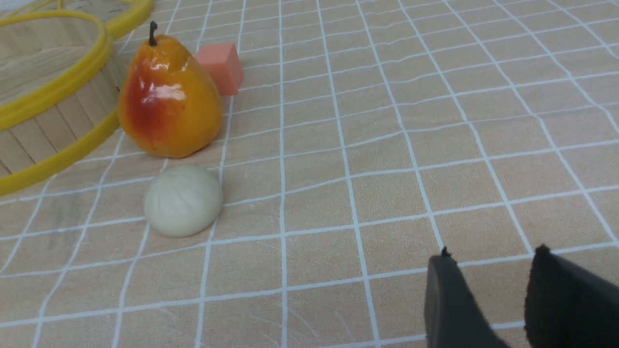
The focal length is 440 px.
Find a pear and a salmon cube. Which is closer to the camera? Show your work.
Pear: pixel (167, 97), depth ≈ 32.0 cm
Salmon cube: pixel (220, 68), depth ≈ 40.5 cm
Depths: 32.0 < 40.5
Closer to the camera: pear
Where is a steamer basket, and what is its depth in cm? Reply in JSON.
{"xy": [53, 97], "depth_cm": 34.9}
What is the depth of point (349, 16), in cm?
51.8
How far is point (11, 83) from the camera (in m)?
0.450
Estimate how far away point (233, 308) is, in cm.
25.3
